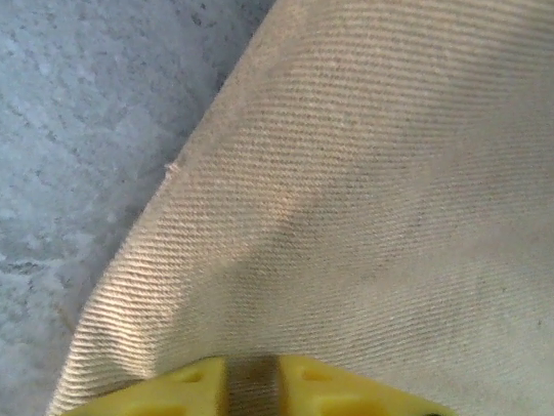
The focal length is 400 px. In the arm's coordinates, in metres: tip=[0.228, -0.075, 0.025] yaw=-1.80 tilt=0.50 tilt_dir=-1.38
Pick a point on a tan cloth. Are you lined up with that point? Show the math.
Tan cloth: pixel (371, 184)
Going straight down, the gripper lands at: (238, 364)
Gap right in the picture ≈ 0.041 m
Gap up in the picture ≈ 0.041 m
Picture right, in the arm's axes = (cos(yaw), sin(yaw)) = (cos(-1.80), sin(-1.80)) = (-0.227, -0.974)
Picture up, in the arm's axes = (-sin(yaw), cos(yaw)) = (0.974, -0.227)
Move = gap right · picture right + gap up · picture up = 0.041 · (-0.227, -0.974) + 0.041 · (0.974, -0.227) = (0.031, -0.049) m
Target = tip + move = (0.228, -0.075) + (0.031, -0.049) = (0.259, -0.124) m
Distance to move = √(0.031² + (-0.049)²) = 0.058 m
Lined up (within 0.02 m)? 0.058 ≥ 0.02, so no
